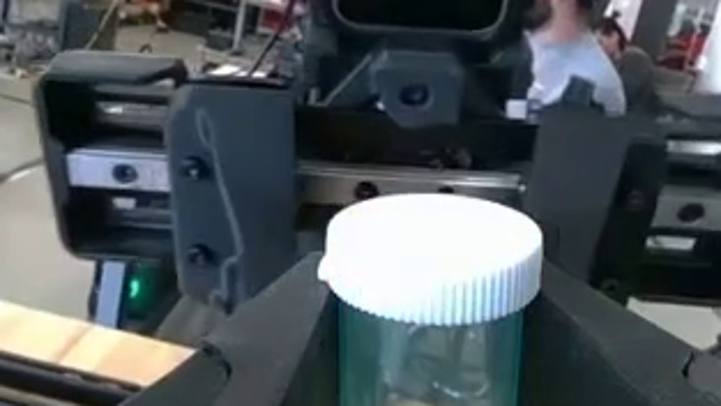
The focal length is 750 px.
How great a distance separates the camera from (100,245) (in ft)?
0.619

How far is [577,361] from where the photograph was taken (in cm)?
8.1

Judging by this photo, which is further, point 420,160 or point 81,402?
point 81,402

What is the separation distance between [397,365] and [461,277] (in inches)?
0.52

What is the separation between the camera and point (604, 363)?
0.243 ft

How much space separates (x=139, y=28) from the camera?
5.760m

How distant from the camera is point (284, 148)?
157 millimetres

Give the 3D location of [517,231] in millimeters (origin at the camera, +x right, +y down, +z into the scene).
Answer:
(20, 4, 97)

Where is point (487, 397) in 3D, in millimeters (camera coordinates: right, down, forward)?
(16, 24, 93)

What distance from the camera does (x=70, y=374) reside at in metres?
0.635

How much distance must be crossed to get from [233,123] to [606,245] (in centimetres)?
8.7

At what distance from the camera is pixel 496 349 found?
0.092 metres

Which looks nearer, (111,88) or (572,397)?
(572,397)

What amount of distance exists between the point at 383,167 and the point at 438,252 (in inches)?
3.16

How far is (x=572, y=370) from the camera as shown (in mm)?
81

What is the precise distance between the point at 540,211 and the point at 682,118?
0.048 metres

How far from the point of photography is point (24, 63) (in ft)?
17.682

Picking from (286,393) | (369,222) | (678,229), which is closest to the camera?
(286,393)

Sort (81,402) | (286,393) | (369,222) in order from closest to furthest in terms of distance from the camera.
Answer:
(286,393)
(369,222)
(81,402)

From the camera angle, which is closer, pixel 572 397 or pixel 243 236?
pixel 572 397

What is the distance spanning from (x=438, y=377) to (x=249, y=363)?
28 mm

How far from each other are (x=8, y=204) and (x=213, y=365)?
3.448 meters

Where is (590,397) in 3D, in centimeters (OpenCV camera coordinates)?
(2.4, 2.0, 7.7)
